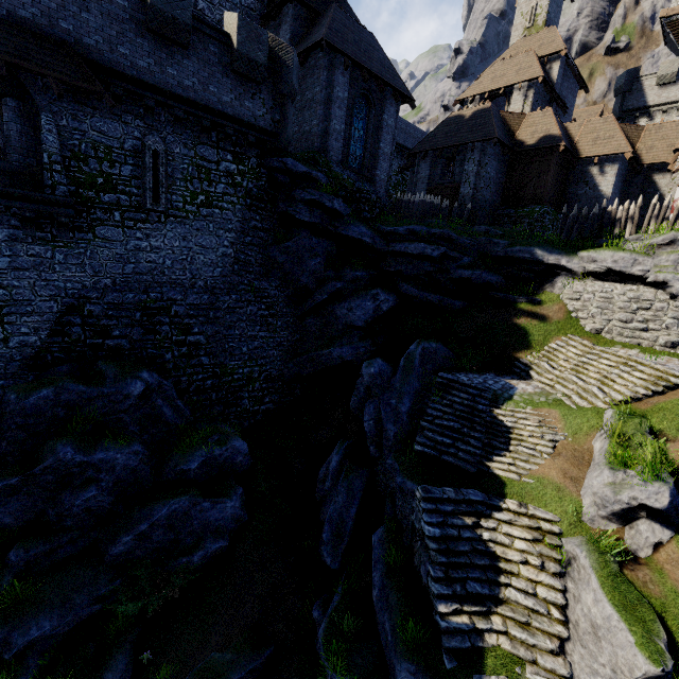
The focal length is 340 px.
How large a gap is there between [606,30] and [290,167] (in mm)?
97246

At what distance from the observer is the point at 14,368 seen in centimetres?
1171

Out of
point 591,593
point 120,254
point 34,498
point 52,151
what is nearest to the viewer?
point 591,593

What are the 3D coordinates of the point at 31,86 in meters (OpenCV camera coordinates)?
(-9.41, -7.73, 10.37)

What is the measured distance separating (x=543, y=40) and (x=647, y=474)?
116 ft

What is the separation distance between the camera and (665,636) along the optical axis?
7.11m

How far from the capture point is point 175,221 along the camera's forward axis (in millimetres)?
13938

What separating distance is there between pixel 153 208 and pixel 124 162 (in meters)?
1.68

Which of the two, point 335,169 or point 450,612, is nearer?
point 450,612

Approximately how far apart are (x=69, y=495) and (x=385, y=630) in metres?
9.94

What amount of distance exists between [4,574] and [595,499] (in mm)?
16760

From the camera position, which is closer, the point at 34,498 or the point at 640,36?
the point at 34,498

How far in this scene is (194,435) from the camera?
13.4m

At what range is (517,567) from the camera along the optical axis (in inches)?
361

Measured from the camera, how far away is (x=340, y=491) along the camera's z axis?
13242 mm

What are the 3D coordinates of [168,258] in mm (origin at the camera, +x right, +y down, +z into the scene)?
(-7109, -3367, 14086)

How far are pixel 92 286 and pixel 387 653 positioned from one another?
48.8 feet

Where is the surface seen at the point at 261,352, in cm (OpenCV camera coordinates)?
(-397, 68, 1728)

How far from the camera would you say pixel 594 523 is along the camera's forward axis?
936 cm

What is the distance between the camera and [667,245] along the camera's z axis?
607 inches

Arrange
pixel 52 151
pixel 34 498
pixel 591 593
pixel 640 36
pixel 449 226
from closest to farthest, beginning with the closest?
1. pixel 591 593
2. pixel 34 498
3. pixel 52 151
4. pixel 449 226
5. pixel 640 36

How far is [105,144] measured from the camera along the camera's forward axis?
11.9m

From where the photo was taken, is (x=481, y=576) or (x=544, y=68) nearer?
(x=481, y=576)
